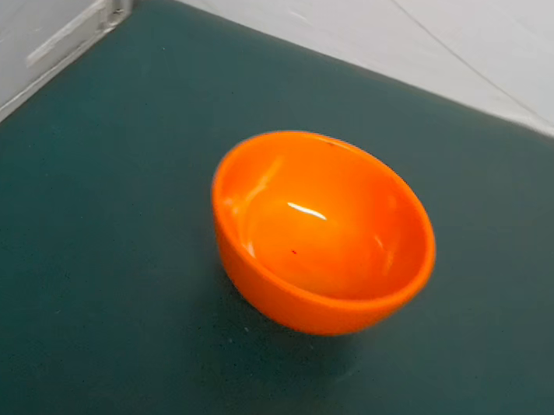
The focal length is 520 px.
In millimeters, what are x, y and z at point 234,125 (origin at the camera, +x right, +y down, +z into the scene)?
(-34, -59, 389)

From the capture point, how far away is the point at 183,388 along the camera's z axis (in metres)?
0.238

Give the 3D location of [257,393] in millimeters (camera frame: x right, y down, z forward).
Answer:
(-10, 80, 247)

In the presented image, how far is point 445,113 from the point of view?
1.595 feet

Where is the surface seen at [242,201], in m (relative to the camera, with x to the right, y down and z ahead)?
(-0.020, -0.004, 0.280)

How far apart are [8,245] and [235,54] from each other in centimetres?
27.1

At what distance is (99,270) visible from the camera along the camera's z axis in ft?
0.880

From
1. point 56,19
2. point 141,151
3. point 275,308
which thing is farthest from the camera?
point 56,19

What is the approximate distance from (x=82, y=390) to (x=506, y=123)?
0.429 m

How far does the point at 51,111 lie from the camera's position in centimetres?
34.7

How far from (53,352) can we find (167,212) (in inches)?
4.03

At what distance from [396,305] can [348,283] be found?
5.1 centimetres

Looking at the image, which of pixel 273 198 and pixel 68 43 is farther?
pixel 68 43

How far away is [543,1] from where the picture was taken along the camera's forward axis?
429 mm

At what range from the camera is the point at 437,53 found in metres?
0.465

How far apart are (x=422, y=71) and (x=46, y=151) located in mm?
327

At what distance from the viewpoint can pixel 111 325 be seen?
248mm

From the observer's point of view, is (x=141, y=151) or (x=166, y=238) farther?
(x=141, y=151)

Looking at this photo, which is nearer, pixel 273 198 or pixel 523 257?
pixel 273 198

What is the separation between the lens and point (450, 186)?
409 millimetres

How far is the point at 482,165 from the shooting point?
17.31 inches

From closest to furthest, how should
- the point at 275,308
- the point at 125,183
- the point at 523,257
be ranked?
the point at 275,308
the point at 125,183
the point at 523,257

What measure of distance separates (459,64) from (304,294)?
1.052 feet
